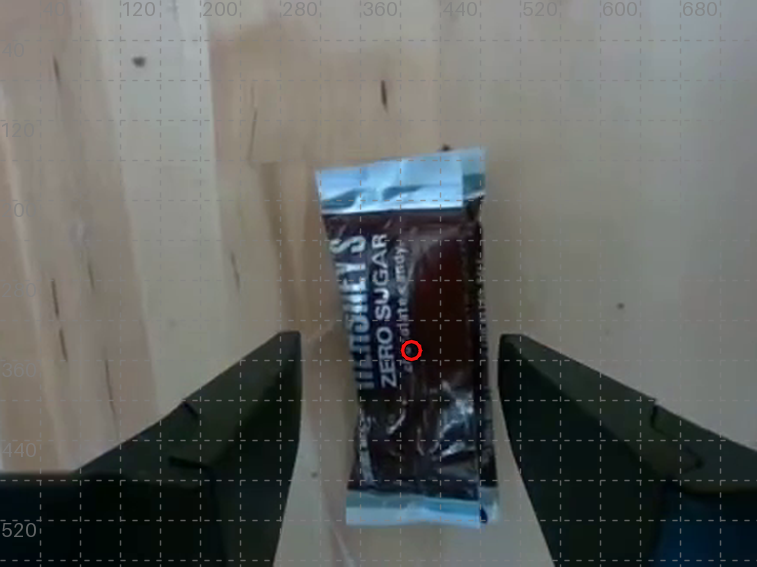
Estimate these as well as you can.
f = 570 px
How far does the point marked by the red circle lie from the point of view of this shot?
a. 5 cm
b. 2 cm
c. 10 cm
c
